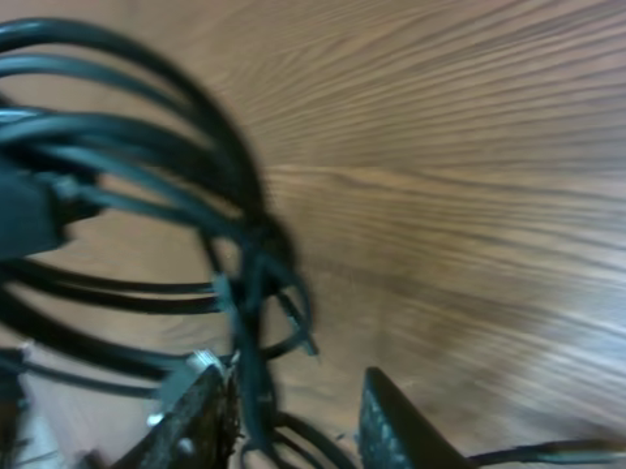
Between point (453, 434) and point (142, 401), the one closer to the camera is point (453, 434).
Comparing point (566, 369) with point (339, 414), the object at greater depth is point (339, 414).
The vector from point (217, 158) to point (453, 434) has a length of 21.0 centimeters.
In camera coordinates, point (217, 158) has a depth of 8.6 centimeters.
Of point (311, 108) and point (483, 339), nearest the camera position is point (483, 339).
